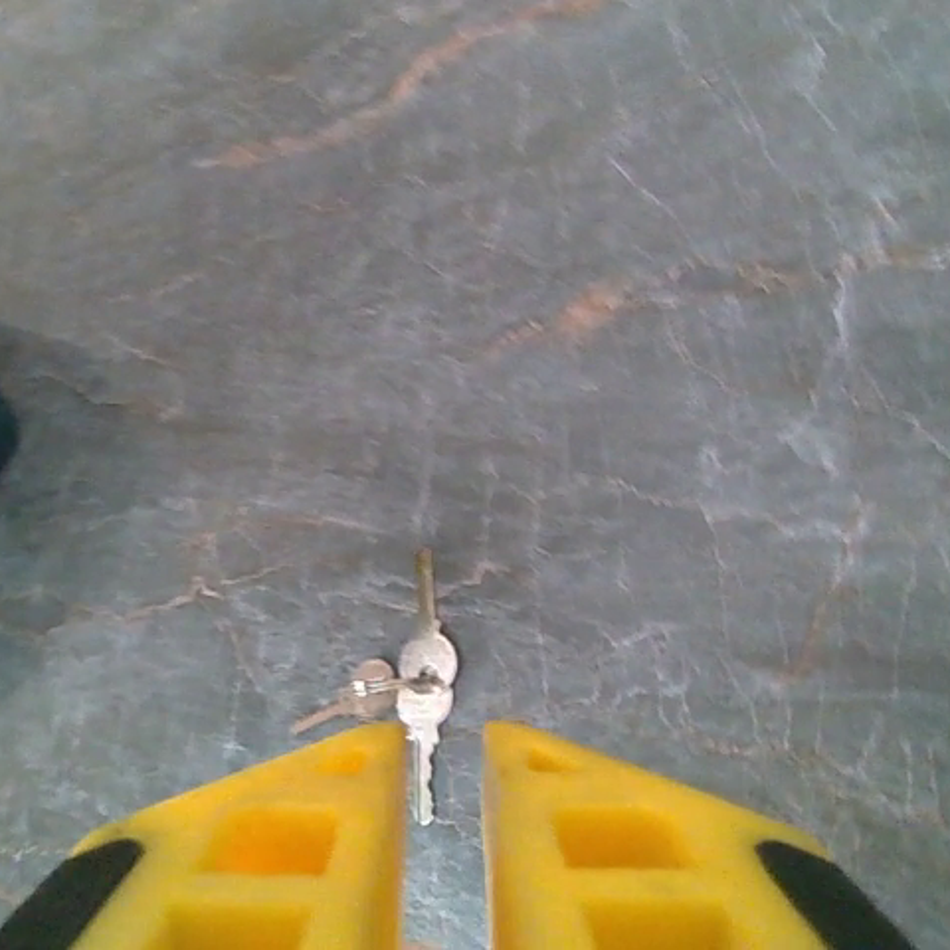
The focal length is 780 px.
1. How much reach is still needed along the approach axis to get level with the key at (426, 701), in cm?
Approx. 8.7 cm.
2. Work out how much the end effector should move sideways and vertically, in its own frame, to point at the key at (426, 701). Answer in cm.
0.5 cm to the left, 7.1 cm down.
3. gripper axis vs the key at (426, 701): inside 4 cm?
No.
